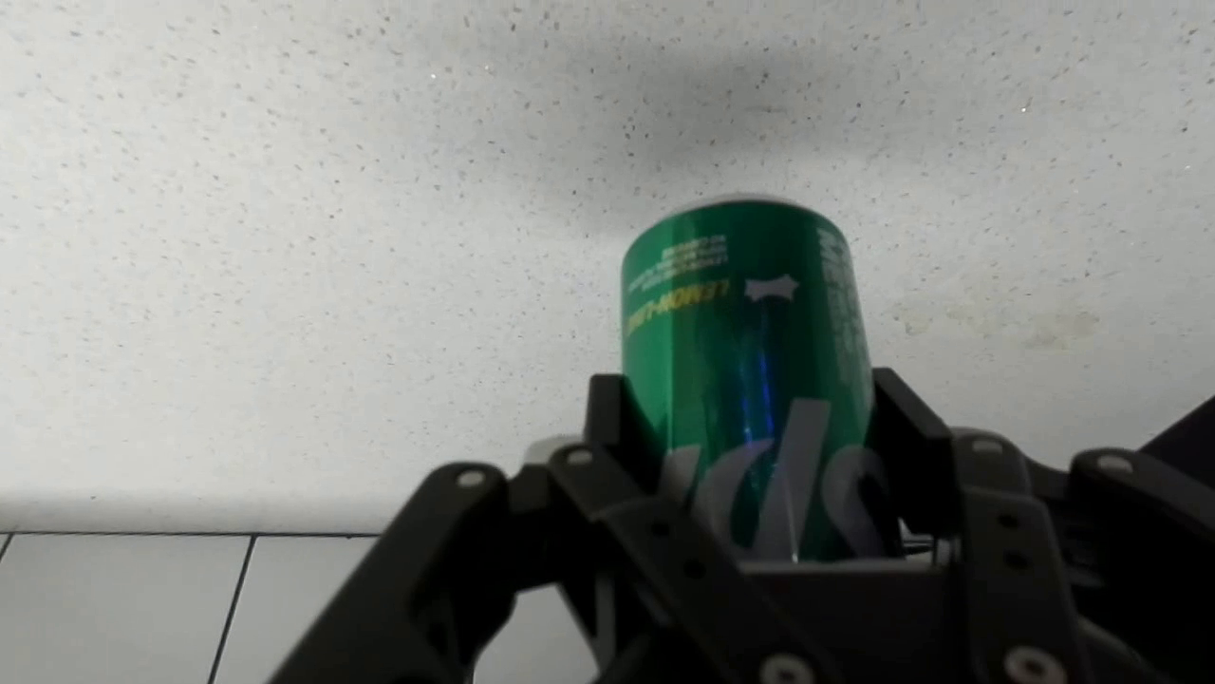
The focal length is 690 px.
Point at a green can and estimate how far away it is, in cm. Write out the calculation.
Position in the image: (748, 376)
Edge pixels: (636, 404), (870, 365)
Span in the image = √((870 − 636)² + (404 − 365)²) = 237 px
Physical span ≈ 5.0 cm
Depth = focal length × physical span / span in the image = 690 × 5.0 / 237 = 14.6 cm
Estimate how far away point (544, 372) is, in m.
0.449
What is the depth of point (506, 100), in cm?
29.4
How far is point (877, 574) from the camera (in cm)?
9.4
